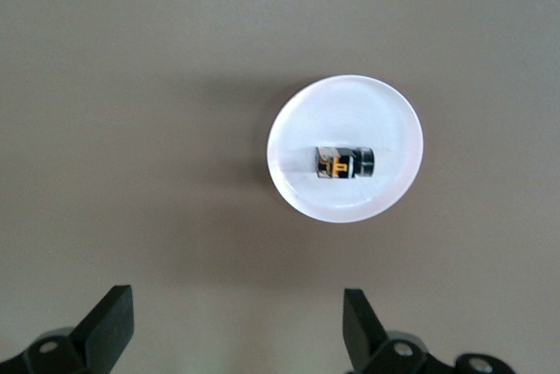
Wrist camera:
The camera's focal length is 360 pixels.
the orange switch at x=345, y=163 lateral position vs fingertips: right by 106 mm
the white plate at x=374, y=108 lateral side: right
fingertip plane to the orange switch at x=345, y=163: 258 mm
the white plate at x=374, y=108 distance along gripper axis: 274 mm
